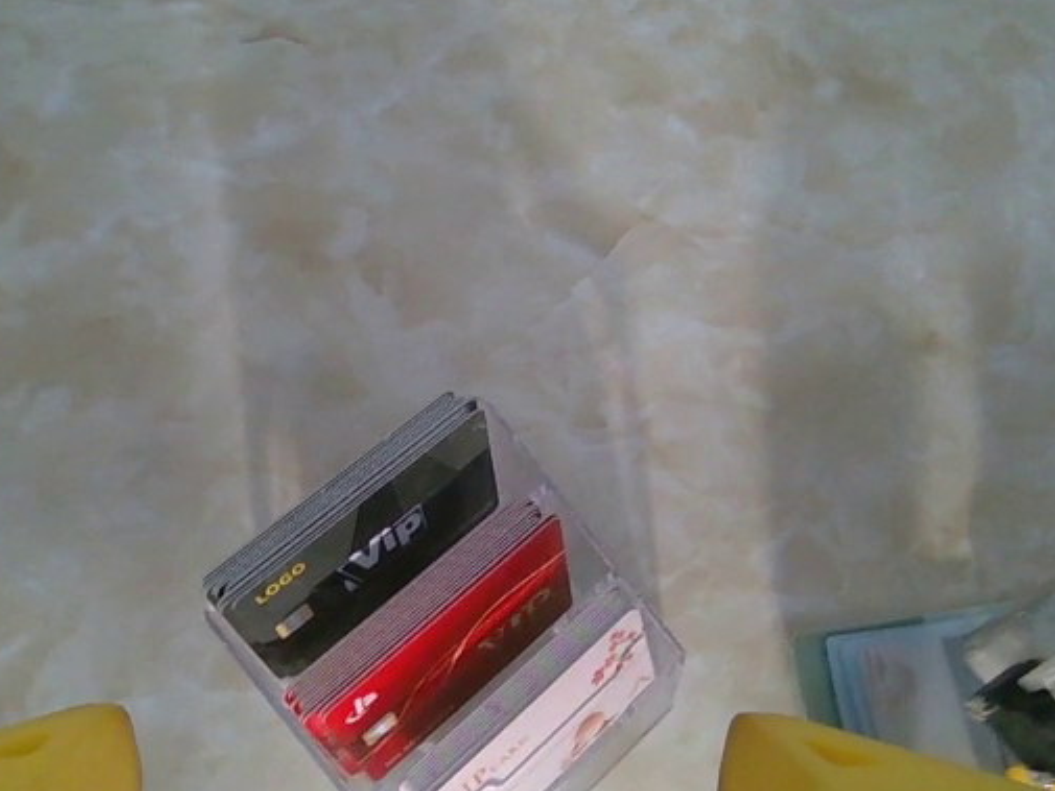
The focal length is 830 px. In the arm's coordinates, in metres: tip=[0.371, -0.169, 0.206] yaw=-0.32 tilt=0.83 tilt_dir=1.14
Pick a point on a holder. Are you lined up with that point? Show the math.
Holder: at (604, 754)
Spot straight below the gripper: (362, 757)
Gap right in the picture ≈ 0.083 m
Gap up in the picture ≈ 0.002 m
Picture right, in the arm's axes = (cos(yaw), sin(yaw)) = (cos(-0.32), sin(-0.32)) = (0.949, -0.315)
Picture up, in the arm's axes = (-sin(yaw), cos(yaw)) = (0.315, 0.949)
Move = gap right × picture right + gap up × picture up = 0.083 × (0.949, -0.315) + 0.002 × (0.315, 0.949) = (0.079, -0.024) m
New position = tip + move = (0.371, -0.169) + (0.079, -0.024) = (0.450, -0.193) m
Length of the move = √(0.079² + (-0.024)²) = 0.083 m
Lined up (within 0.02 m)? 0.083 ≥ 0.02, so no
